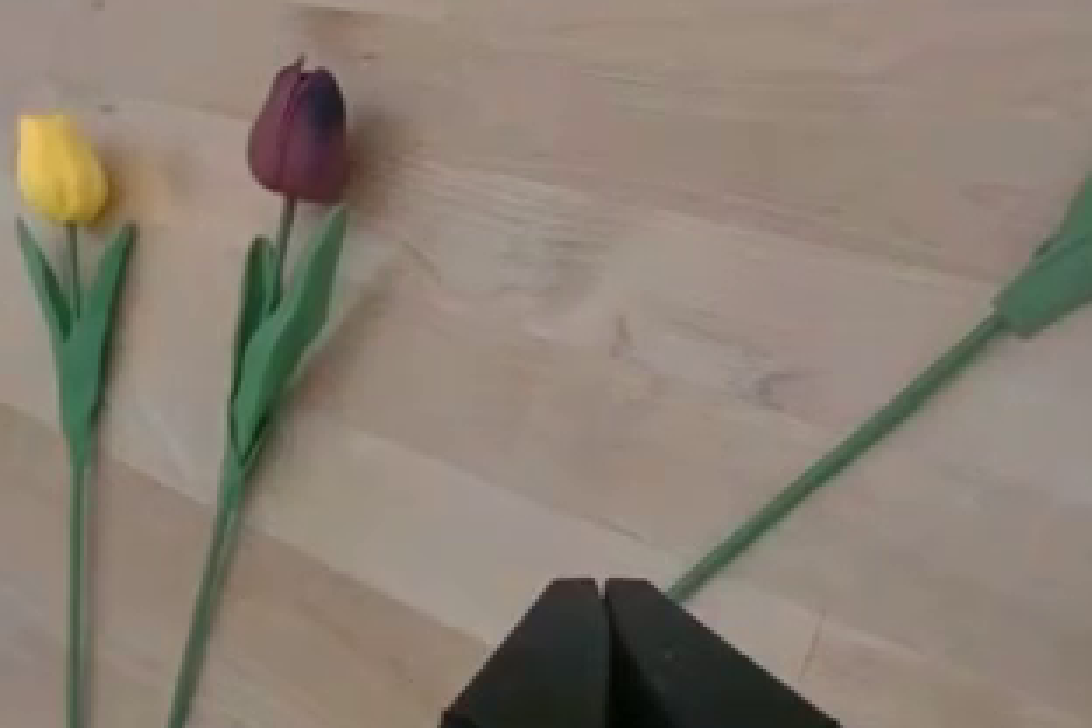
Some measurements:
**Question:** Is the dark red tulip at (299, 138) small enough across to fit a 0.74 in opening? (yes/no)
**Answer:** no

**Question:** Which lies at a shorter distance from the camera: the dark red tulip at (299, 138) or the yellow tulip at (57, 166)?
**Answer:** Looks like the dark red tulip.

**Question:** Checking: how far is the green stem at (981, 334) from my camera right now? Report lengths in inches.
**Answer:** About 11.4 in.

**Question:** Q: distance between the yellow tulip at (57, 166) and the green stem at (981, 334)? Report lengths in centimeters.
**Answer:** About 34.7 cm, straight-line.

